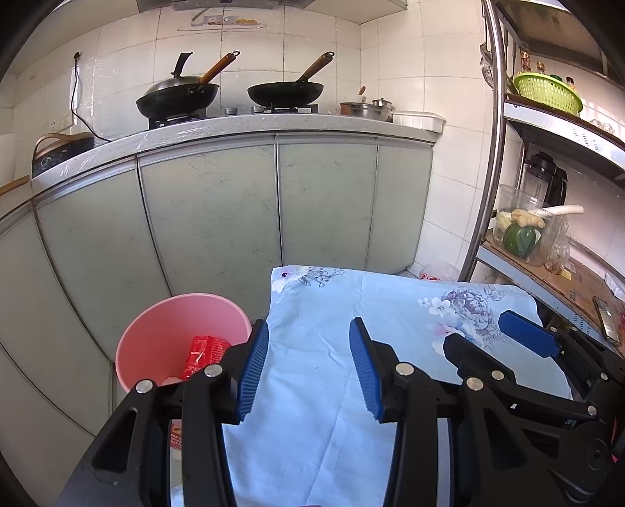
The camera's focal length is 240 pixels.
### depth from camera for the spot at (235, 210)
66.7 cm

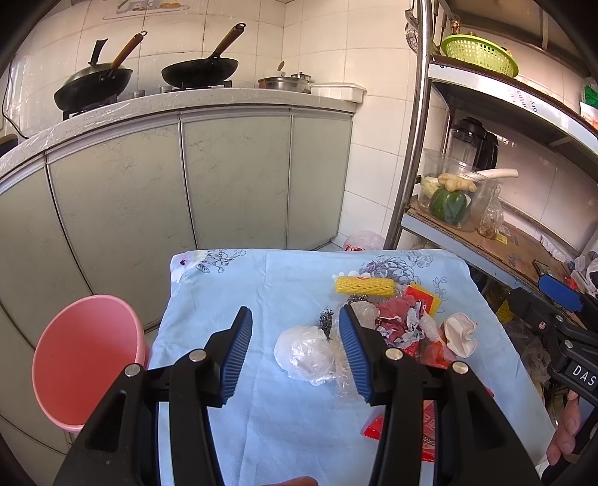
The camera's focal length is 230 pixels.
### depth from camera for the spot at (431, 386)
6.2 cm

